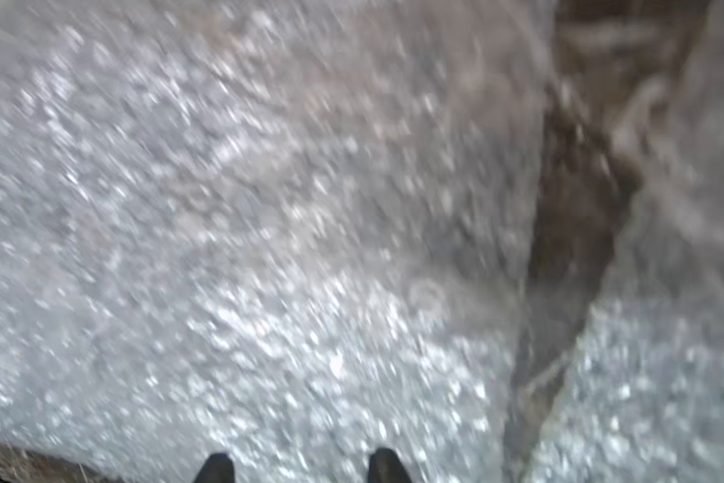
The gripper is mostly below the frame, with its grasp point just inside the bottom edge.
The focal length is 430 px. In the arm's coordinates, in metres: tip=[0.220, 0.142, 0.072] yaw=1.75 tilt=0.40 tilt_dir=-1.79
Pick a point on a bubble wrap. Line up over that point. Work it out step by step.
Bubble wrap: at (181, 197)
Going straight down, the gripper lands at: (367, 331)
Offset right in the image ≈ -0.071 m
Offset up in the image ≈ 0.038 m
Image right, in the arm's axes = (cos(yaw), sin(yaw)) = (cos(1.75), sin(1.75)) = (-0.178, 0.984)
Image up, in the arm's axes = (-sin(yaw), cos(yaw)) = (-0.984, -0.178)
Move = offset right × image right + offset up × image up = -0.071 × (-0.178, 0.984) + 0.038 × (-0.984, -0.178) = (-0.025, -0.077) m
Target = tip + move = (0.220, 0.142) + (-0.025, -0.077) = (0.195, 0.065) m
Length of the move = √((-0.025)² + (-0.077)²) = 0.081 m
Already lined up (within 0.02 m)? 0.081 ≥ 0.02, so no
